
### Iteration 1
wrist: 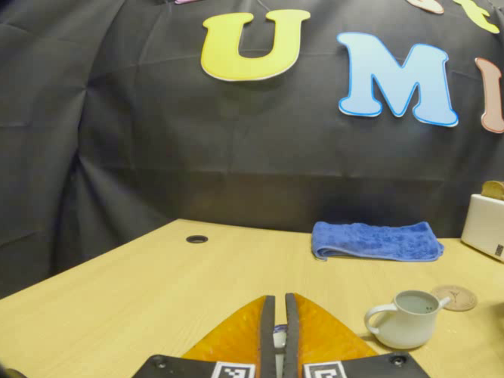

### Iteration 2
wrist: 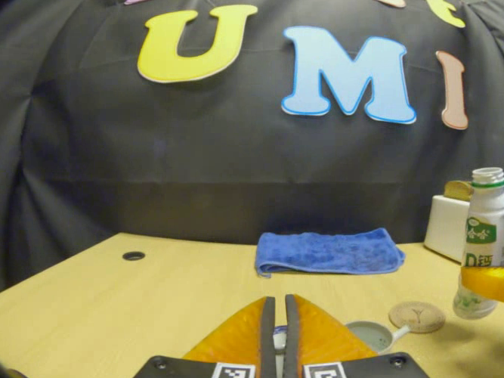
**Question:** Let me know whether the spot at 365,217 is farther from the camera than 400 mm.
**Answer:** yes

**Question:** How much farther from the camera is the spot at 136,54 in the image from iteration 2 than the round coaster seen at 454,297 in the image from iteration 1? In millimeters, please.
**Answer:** 301 mm

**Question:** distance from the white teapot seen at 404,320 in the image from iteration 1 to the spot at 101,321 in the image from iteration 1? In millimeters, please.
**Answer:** 399 mm

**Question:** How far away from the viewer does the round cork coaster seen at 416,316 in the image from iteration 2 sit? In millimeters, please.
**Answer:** 267 mm

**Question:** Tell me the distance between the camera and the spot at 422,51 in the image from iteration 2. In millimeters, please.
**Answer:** 543 mm

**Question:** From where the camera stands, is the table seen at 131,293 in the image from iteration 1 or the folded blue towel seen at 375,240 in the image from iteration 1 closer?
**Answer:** the table

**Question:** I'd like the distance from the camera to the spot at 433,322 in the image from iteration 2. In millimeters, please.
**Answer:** 237 mm

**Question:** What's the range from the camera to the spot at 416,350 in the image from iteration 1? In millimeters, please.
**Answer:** 187 mm

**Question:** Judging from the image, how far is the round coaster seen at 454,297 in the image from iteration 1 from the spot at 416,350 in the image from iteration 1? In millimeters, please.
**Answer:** 177 mm

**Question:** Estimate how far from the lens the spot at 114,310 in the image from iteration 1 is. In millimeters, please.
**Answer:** 281 mm

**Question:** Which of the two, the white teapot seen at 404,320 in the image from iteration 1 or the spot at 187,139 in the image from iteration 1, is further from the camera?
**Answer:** the spot at 187,139 in the image from iteration 1

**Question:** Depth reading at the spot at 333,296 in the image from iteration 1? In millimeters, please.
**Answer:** 359 mm

